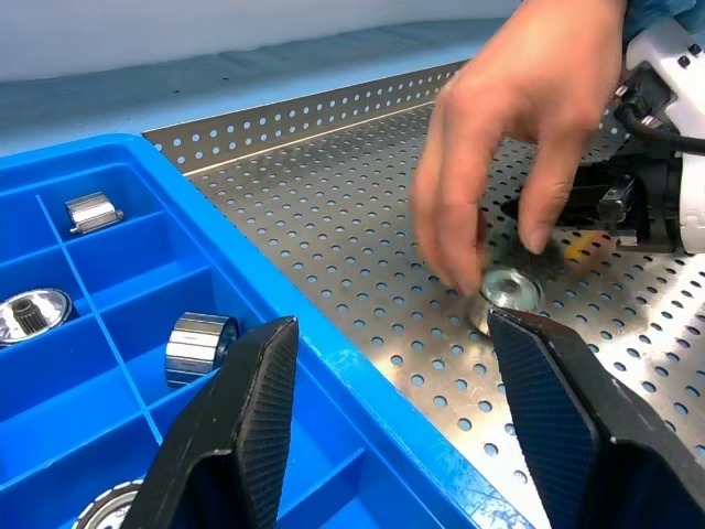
How far is the roller at pixel (511, 292) from me, looking through this camera, in centimeters? Leave out the unit.
26.5
What is the direct line distance between the roller at pixel (511, 292) and the point at (236, 368), in centimeters? Leave out the unit.
22.0
Work out how far the point at (316, 160) is from the point at (323, 496). (in centimeters) Leave out the unit.
29.2
Not the pixel distance, the real one: how far is the point at (496, 346) from the point at (409, 490), in centimeters? Leave out the unit.
6.1
Between the point at (496, 346) and the point at (323, 496), which is further from where the shot was taken?
point at (323, 496)
